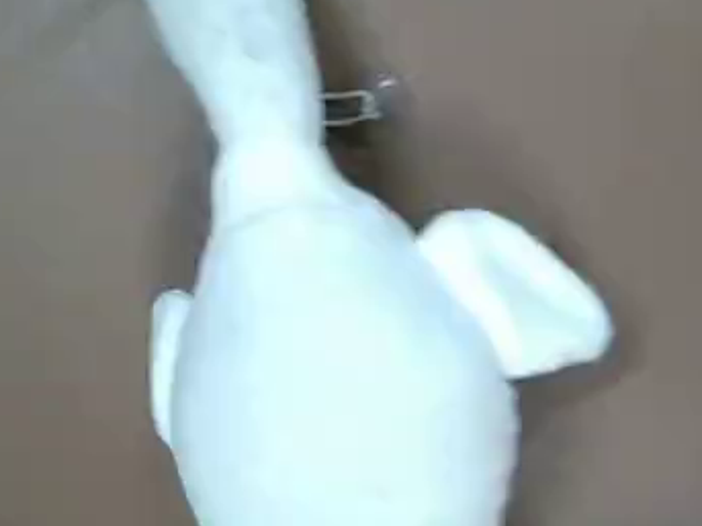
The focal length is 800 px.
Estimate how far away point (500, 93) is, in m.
0.29
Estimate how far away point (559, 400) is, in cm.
30.3
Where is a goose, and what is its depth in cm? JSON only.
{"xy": [336, 451], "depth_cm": 21.5}
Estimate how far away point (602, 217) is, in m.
0.29
